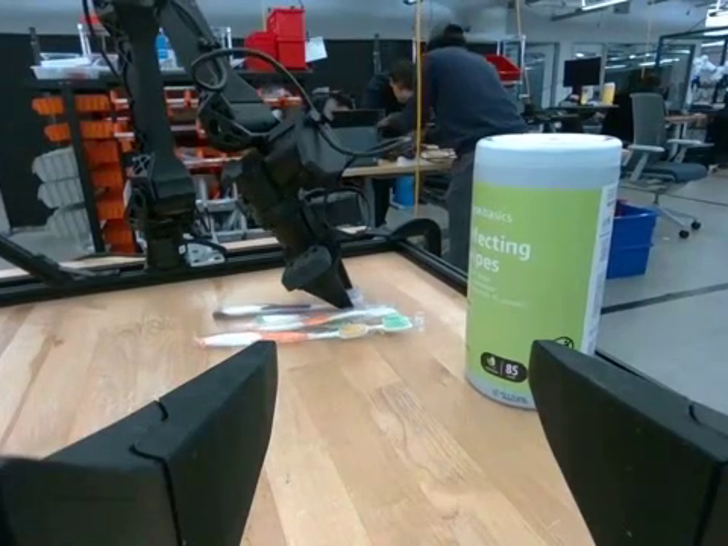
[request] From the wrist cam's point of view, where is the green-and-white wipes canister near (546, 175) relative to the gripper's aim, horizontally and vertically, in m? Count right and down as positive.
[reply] (0.122, -0.003)
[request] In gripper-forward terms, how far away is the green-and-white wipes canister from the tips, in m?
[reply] 0.244
